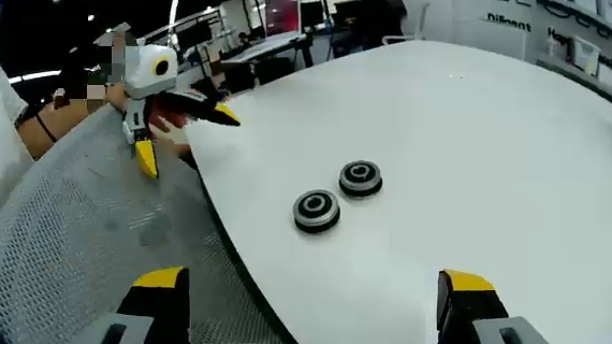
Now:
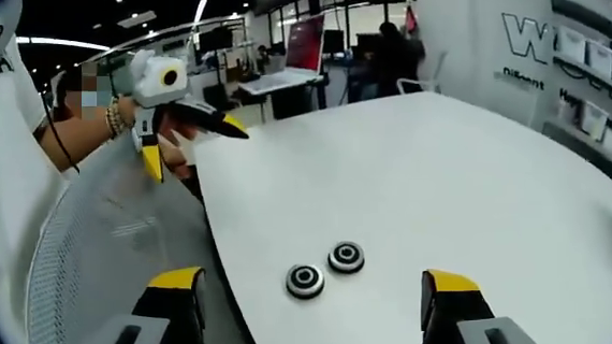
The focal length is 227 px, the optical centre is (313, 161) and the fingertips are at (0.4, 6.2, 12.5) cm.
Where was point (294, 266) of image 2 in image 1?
[302, 195]
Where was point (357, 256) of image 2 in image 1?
[372, 173]
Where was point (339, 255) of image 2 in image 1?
[352, 174]
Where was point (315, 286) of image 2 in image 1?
[328, 214]
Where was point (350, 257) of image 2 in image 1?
[365, 175]
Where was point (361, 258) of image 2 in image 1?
[378, 176]
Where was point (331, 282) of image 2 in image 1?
[346, 207]
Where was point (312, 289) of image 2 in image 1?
[325, 218]
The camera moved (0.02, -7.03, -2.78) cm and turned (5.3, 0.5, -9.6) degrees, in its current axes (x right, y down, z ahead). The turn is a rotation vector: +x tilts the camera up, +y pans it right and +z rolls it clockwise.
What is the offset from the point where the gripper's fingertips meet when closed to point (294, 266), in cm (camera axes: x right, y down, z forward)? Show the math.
Match in image 1: (302, 195)
Lens distortion: too large to triangulate
Estimated depth ≈ 24.2 cm
Right of the camera ≈ -2.2 cm
Down from the camera ≈ 12.1 cm
Offset = (right, down, depth) - fingertips = (-2.2, 12.1, 24.2) - (0.4, 6.2, 12.5) = (-2.6, 5.9, 11.7) cm
If I closed now, would that point be between the fingertips? no
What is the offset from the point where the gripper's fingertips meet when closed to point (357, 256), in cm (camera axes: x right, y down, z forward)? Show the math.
Match in image 1: (372, 173)
Lens distortion: too large to triangulate
Estimated depth ≈ 24.9 cm
Right of the camera ≈ 5.1 cm
Down from the camera ≈ 11.2 cm
Offset = (right, down, depth) - fingertips = (5.1, 11.2, 24.9) - (0.4, 6.2, 12.5) = (4.7, 5.0, 12.4) cm
If I closed now, would that point be between the fingertips? no
